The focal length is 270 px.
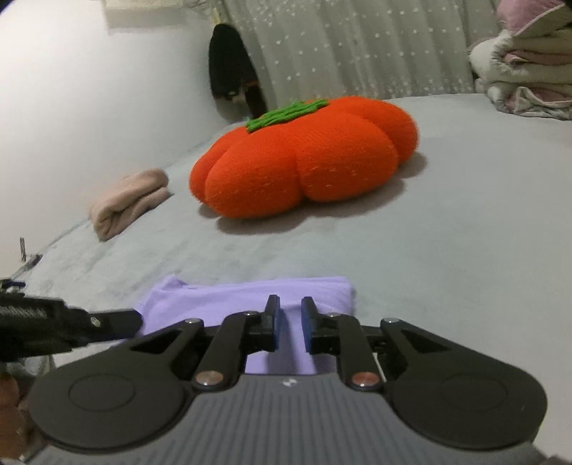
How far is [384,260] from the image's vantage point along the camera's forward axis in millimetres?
208

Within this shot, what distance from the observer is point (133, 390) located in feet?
0.148

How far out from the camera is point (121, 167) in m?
1.459

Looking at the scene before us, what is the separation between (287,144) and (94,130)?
1.643 m

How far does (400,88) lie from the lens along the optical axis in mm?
1706

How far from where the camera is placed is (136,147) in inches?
61.03

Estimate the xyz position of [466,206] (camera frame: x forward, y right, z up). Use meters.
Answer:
(0.231, 0.186, 0.032)

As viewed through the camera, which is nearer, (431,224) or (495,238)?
(495,238)

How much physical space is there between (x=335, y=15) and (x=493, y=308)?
2.313m

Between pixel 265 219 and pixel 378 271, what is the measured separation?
0.568 feet

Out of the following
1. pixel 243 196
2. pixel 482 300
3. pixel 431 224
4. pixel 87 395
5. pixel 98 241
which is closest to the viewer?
pixel 87 395

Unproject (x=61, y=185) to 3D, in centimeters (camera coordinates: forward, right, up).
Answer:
(109.9, -130.7, 29.9)

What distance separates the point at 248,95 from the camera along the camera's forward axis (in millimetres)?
2222

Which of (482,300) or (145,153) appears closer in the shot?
(482,300)

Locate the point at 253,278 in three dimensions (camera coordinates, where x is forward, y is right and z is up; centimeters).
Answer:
(23.9, -3.1, -3.8)

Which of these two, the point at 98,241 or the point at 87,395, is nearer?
the point at 87,395

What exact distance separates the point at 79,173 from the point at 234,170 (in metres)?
1.515

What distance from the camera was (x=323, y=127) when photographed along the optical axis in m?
0.297

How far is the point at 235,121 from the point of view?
7.959 ft

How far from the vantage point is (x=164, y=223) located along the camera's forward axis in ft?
1.464

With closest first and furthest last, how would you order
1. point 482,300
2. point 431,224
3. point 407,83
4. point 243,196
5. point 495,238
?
1. point 482,300
2. point 495,238
3. point 431,224
4. point 243,196
5. point 407,83

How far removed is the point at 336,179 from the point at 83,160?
64.64 inches

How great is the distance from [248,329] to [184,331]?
0.024 metres
